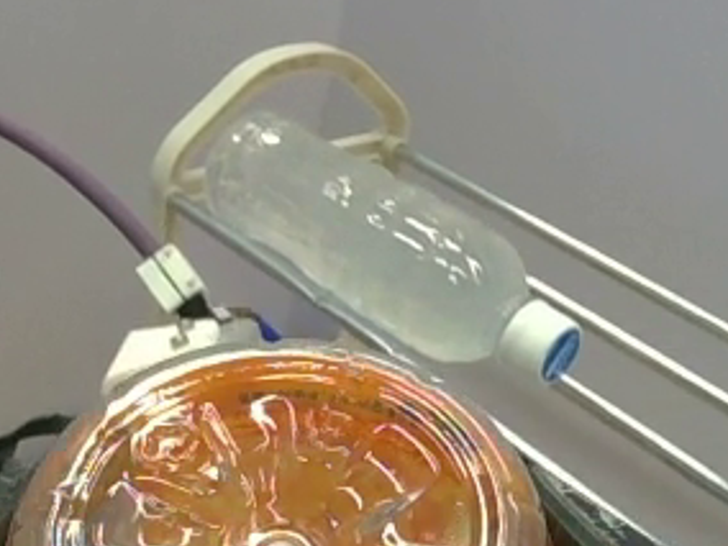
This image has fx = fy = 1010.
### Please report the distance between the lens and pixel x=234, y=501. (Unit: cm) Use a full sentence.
In camera coordinates, pixel x=234, y=501 has a depth of 11.4 cm.

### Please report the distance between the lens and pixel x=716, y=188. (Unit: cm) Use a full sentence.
In camera coordinates, pixel x=716, y=188 has a depth of 63.1 cm.

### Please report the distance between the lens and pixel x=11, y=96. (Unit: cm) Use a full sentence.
In camera coordinates, pixel x=11, y=96 has a depth of 70.7 cm.

